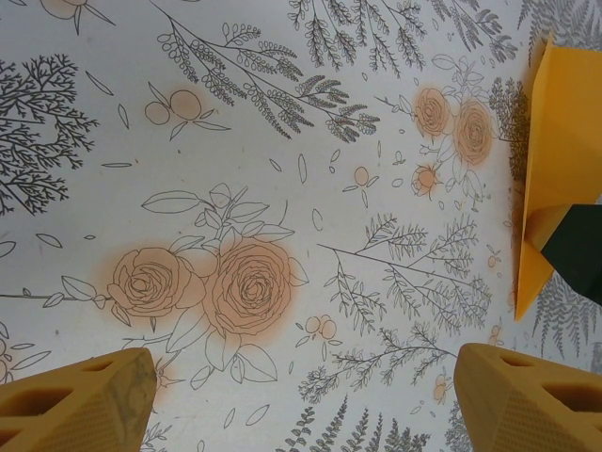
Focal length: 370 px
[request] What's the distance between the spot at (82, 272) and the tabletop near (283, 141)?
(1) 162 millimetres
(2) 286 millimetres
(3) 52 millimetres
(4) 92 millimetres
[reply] 4
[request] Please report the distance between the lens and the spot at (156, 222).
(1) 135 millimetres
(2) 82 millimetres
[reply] 1
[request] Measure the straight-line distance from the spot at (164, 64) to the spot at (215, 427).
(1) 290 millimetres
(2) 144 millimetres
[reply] 2
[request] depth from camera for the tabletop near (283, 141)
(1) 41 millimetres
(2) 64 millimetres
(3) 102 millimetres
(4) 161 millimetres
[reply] 4
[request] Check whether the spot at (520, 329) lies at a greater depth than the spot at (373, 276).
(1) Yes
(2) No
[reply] 1
